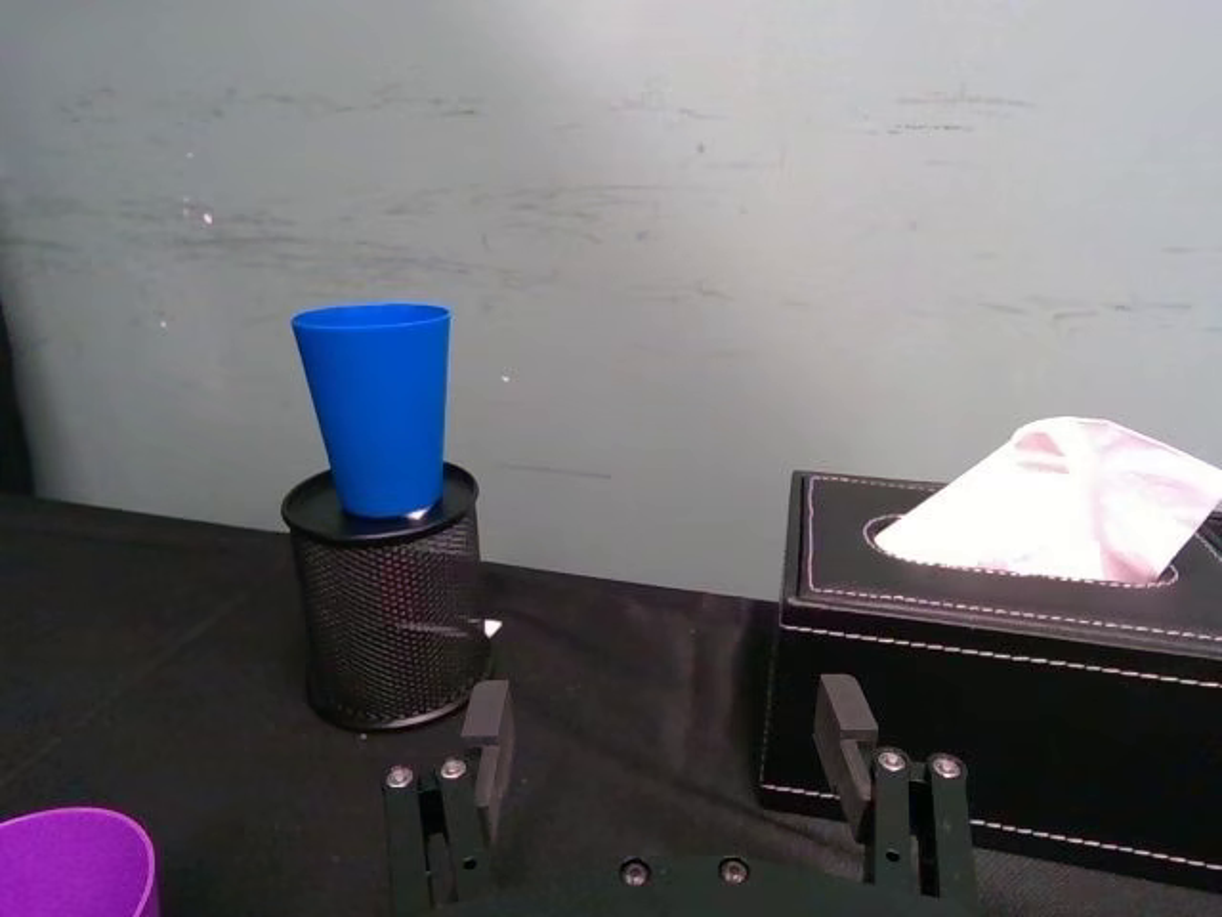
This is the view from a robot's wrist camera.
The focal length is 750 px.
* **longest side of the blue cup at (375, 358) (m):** 0.09
